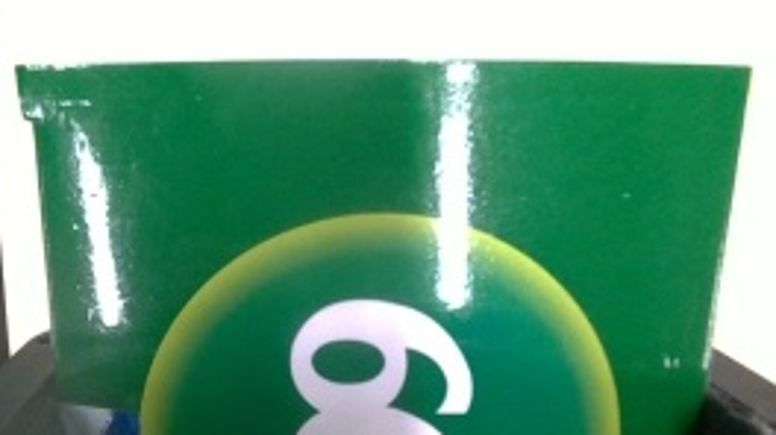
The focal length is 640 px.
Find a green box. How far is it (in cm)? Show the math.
Position in the image: (380, 257)
Opposite edges: (58, 361), (708, 365)
Apparent span = √((708 - 58)² + (365 - 361)²) = 650 px
True span ≈ 7.5 cm
Depth = focal length · true span / apparent span = 640 · 7.5 / 650 = 7.4 cm
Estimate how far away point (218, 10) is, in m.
0.293
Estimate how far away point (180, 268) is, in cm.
7.1
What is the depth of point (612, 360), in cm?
7.2
